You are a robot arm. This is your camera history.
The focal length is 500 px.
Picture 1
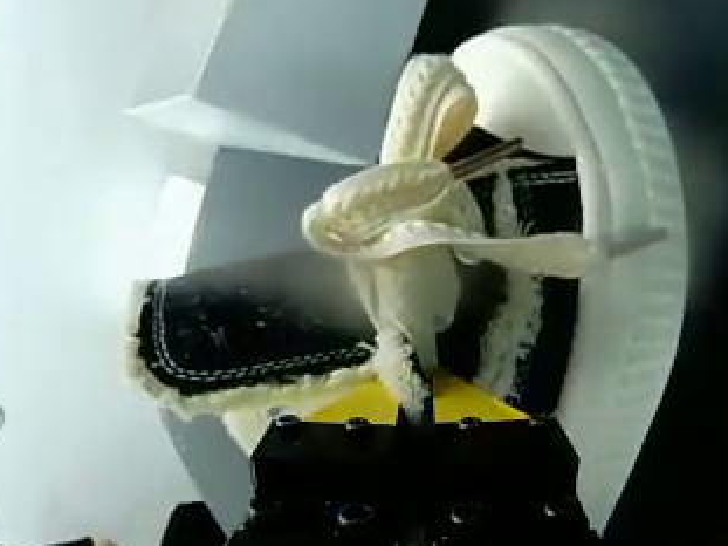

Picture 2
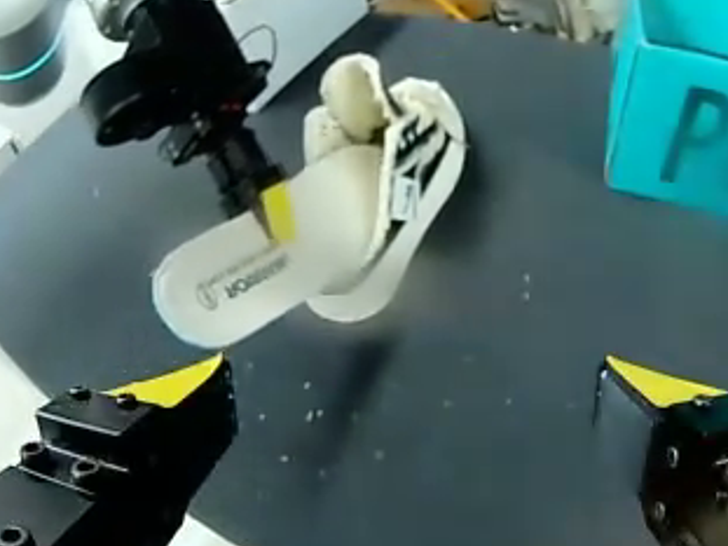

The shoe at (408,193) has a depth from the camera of 14.9 in.
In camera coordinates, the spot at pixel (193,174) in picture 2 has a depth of 20.3 in.
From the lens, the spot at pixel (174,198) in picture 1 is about 51.1 in away.
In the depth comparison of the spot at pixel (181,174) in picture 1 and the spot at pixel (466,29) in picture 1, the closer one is the spot at pixel (466,29) in picture 1.
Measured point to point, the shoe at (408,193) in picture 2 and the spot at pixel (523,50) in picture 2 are 13.6 in apart.
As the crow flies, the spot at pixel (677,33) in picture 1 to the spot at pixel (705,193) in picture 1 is 3.2 in.
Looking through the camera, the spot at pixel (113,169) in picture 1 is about 51.1 in away.
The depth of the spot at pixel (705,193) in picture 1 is 6.5 in.
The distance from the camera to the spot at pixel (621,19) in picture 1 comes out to 8.0 in.
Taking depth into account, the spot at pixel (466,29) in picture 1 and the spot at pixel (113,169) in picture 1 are 50.9 in apart.
